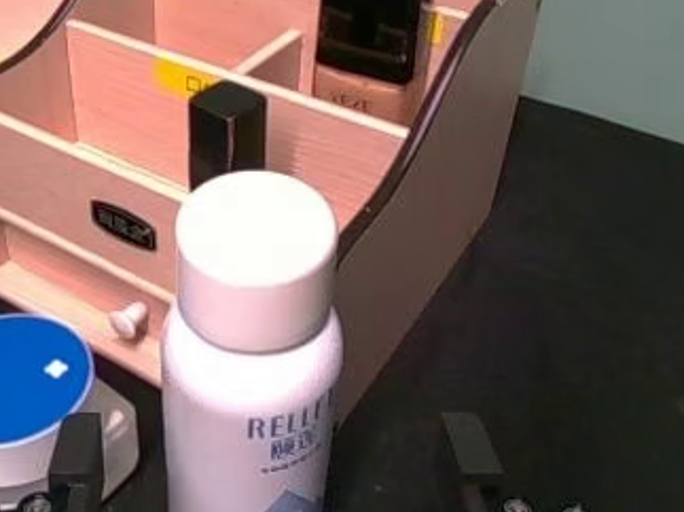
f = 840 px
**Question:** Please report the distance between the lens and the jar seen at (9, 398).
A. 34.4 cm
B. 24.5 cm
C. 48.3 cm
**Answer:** B. 24.5 cm

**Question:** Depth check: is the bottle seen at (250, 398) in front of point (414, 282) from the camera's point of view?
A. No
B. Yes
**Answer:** B. Yes

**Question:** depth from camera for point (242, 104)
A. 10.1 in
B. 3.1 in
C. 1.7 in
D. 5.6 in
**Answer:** A. 10.1 in

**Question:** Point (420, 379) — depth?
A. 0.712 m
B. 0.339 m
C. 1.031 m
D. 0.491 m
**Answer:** B. 0.339 m

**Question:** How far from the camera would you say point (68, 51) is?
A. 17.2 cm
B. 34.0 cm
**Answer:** B. 34.0 cm

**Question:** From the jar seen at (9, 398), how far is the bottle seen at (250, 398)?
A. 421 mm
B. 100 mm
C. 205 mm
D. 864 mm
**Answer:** B. 100 mm

